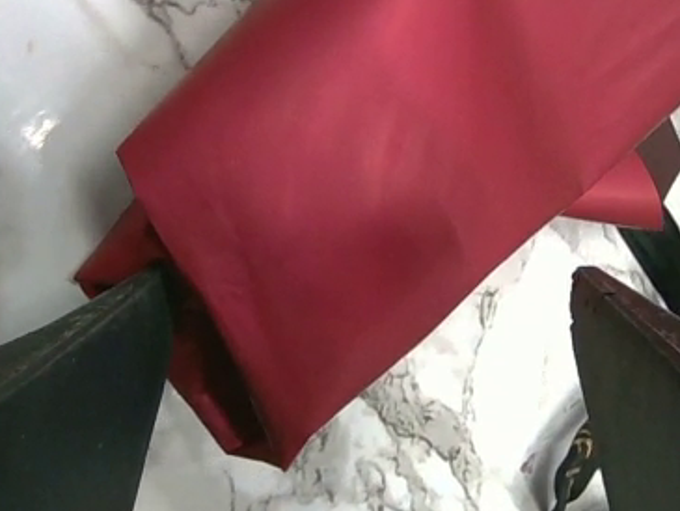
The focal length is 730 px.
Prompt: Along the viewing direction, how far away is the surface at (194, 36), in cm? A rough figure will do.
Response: 16 centimeters

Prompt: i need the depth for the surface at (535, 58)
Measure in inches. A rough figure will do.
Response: 6 inches

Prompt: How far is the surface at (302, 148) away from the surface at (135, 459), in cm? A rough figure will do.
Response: 6 centimeters

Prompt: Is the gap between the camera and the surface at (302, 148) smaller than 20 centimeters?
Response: yep

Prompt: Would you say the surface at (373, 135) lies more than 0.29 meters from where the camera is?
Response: nope

